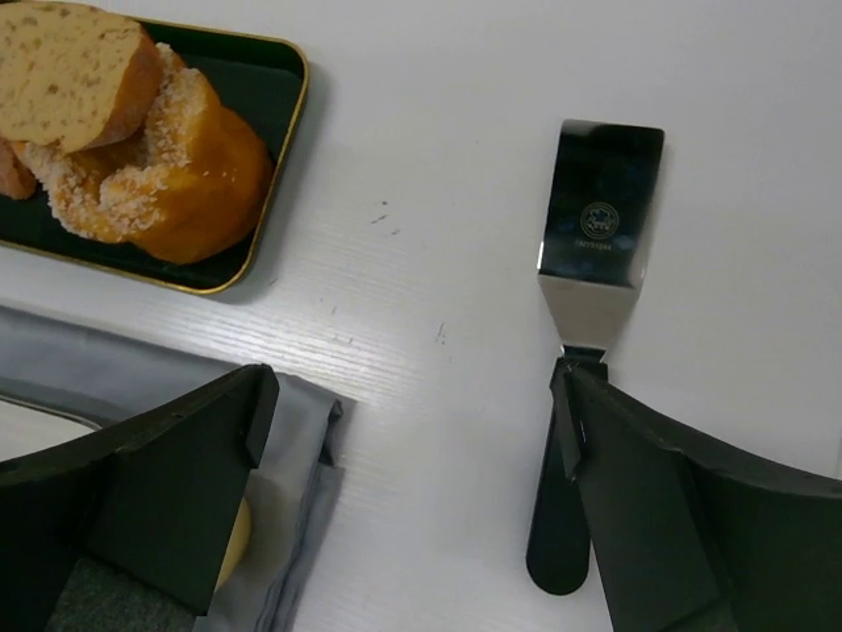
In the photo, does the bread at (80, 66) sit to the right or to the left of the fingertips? Left
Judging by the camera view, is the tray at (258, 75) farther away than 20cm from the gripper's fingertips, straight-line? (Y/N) Y
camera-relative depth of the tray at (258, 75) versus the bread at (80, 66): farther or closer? Farther
